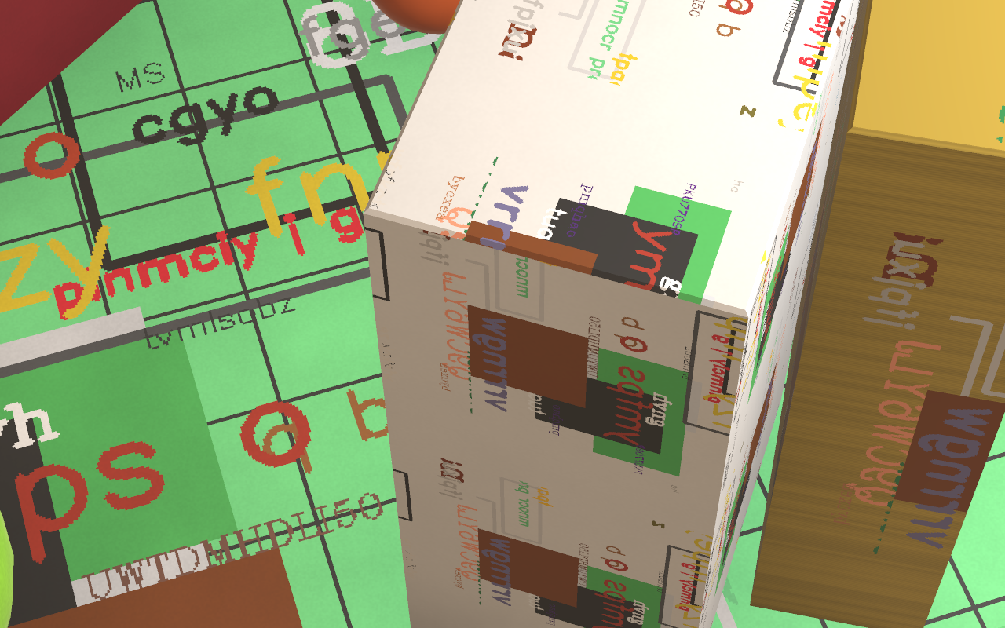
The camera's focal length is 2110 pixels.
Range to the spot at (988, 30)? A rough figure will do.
35 centimetres
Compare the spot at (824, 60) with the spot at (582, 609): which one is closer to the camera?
The spot at (824, 60)
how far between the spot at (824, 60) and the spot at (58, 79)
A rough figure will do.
28 centimetres
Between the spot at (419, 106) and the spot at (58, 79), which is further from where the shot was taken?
The spot at (58, 79)
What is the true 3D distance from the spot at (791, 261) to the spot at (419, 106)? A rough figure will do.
9 centimetres
